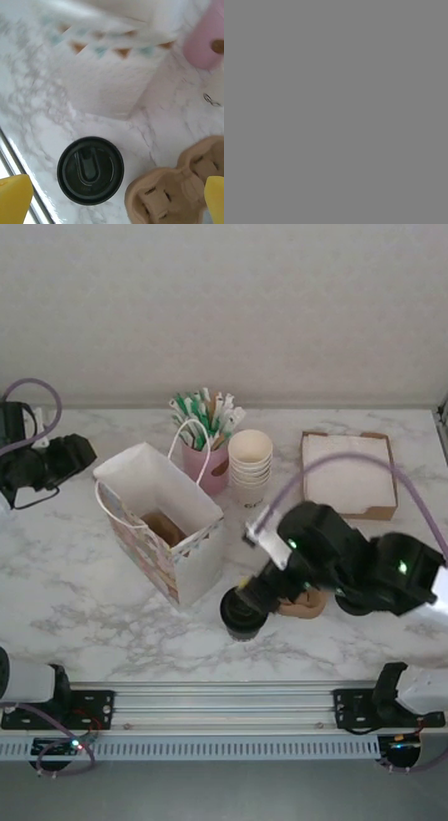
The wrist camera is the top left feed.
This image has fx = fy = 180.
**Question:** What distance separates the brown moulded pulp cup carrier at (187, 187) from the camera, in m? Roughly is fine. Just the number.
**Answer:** 0.27

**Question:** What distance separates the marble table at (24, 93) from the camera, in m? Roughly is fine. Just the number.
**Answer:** 0.39

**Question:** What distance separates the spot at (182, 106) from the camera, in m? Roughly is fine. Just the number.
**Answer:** 0.40

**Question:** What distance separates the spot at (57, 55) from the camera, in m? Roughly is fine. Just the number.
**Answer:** 0.20

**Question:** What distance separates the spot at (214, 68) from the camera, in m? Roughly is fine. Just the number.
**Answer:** 0.43

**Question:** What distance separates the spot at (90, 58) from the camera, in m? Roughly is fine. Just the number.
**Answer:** 0.19

